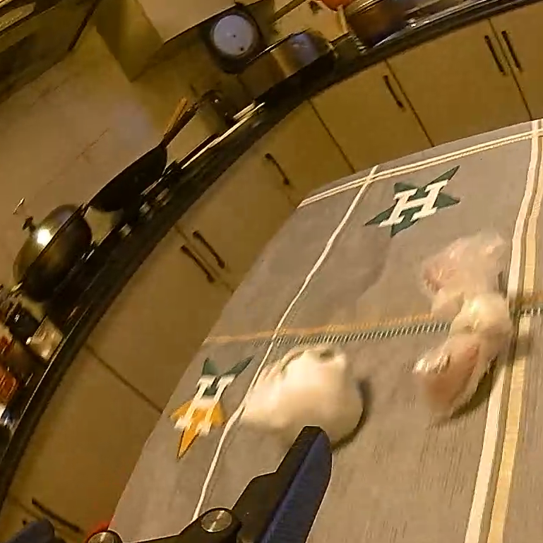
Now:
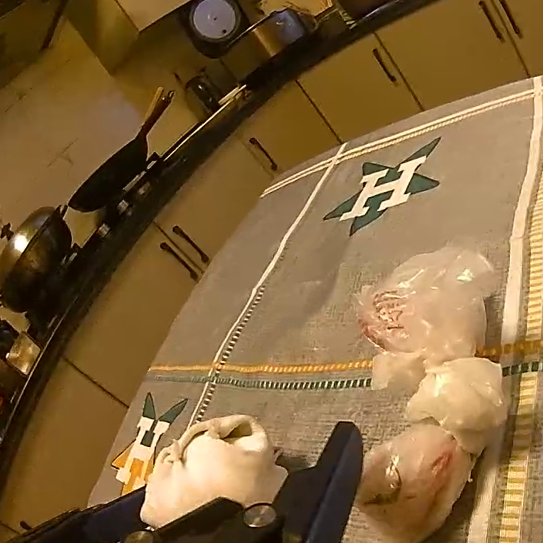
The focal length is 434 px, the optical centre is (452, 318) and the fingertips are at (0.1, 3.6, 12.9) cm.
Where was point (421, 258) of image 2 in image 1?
[460, 240]
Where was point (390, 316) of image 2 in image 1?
[447, 271]
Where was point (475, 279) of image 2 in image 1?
[497, 251]
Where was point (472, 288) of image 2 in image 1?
[495, 256]
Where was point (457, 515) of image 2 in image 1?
[480, 393]
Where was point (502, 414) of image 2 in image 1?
[508, 337]
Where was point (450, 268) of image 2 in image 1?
[481, 245]
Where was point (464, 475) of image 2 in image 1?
[487, 366]
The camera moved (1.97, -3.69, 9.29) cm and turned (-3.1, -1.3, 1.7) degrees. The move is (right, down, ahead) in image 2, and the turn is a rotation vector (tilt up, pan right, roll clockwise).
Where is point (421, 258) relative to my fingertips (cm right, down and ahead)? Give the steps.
Same point in image 1: (460, 240)
Lens distortion: small
With the camera's turn undone = (460, 240) rotated by (3.1, 1.3, -1.7) degrees = (467, 215)
Disparity in x = 467 - 421 = 46 px
Pixels from centre = 467 - 452 = 15 px
Depth = (focal length * move right - pixels from centre * move ahead) / disparity = (434 * 1.97 - 15 * 9.29) / 46 = (854.98 - 139.35) / 46 = 715.63 / 46 = 15.6 cm
Right of the camera = (x - centre x) * depth / focal length = (421 - 452) * 15.6 / 434 = -1.1 cm
Down from the camera = (y - centre y) * depth / focal length = (258 - 318) * 15.6 / 434 = -2.2 cm
From the fingertips = (right, down, depth) - fingertips = (-1.1, -2.2, 15.6) - (0.1, 3.6, 12.9) = (-1.2, -5.8, 2.7) cm
Is that point where the fingertips would close? no
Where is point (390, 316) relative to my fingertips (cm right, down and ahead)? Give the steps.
Same point in image 1: (447, 271)
Lens distortion: small
With the camera's turn undone = (447, 271) rotated by (3.1, 1.3, -1.7) degrees = (455, 247)
Disparity in y = 247 - 316 = -69 px
Pixels from centre = 247 - 318 = -71 px
Depth = (focal length * move down - pixels from centre * move ahead) / disparity = (434 * (-3.69) - (-71) * 9.29) / (-69) = (-1601.46 - (-659.59)) / (-69) = -941.87 / (-69) = 13.7 cm
Right of the camera = (x - centre x) * depth / focal length = (390 - 452) * 13.7 / 434 = -2.0 cm
Down from the camera = (y - centre y) * depth / focal length = (316 - 318) * 13.7 / 434 = -0.1 cm
From the fingertips = (right, down, depth) - fingertips = (-2.0, -0.1, 13.7) - (0.1, 3.6, 12.9) = (-2.1, -3.7, 0.8) cm
Is that point where the fingertips would close? no
